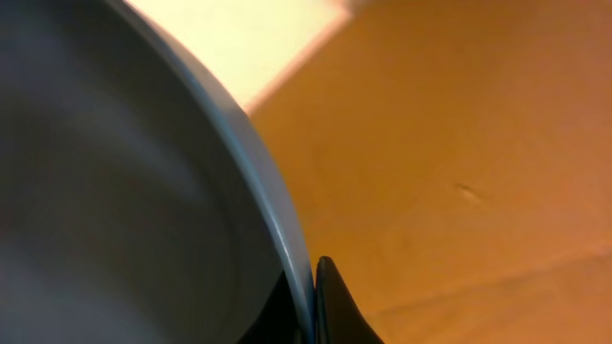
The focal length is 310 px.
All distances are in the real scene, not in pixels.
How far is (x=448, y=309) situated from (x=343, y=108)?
12.45 inches

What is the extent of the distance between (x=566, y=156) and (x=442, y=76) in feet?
0.524

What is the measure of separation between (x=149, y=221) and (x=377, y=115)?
1.218 ft

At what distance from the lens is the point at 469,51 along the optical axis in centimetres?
37.0

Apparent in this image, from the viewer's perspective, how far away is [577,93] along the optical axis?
1.047ft

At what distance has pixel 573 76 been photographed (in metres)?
0.320

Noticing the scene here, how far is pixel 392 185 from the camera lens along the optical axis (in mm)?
439

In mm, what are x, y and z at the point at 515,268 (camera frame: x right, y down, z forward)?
(253, 117, 366)

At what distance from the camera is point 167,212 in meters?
0.122

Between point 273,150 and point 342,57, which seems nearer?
point 342,57

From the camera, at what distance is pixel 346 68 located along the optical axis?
45.9 cm

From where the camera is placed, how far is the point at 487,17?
0.357m

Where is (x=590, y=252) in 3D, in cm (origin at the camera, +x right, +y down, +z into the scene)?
(30.5, 8.7, 32.6)

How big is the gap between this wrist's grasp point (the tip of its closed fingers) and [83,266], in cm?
10.5

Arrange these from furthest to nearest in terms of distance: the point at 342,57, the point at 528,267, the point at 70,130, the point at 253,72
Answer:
the point at 253,72
the point at 342,57
the point at 528,267
the point at 70,130

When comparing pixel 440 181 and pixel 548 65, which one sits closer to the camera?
pixel 548 65

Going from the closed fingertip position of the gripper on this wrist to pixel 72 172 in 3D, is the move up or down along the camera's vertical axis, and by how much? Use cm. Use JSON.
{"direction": "up", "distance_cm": 3.4}

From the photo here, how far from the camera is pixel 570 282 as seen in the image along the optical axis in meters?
0.339

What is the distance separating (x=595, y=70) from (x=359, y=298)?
410 millimetres

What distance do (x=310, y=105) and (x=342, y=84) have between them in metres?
0.064

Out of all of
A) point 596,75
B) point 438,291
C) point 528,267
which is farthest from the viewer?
point 438,291

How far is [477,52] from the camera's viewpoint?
365 millimetres

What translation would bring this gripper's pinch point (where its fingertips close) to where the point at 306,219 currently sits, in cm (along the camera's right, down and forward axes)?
(0.6, 4.8, 43.2)

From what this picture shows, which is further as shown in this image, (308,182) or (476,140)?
(308,182)

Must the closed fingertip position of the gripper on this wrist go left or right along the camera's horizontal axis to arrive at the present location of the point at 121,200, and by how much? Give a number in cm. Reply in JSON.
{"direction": "left", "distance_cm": 7.4}

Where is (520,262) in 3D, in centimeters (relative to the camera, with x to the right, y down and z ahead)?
(25.7, 10.8, 36.2)

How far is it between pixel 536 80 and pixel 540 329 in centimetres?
28.7
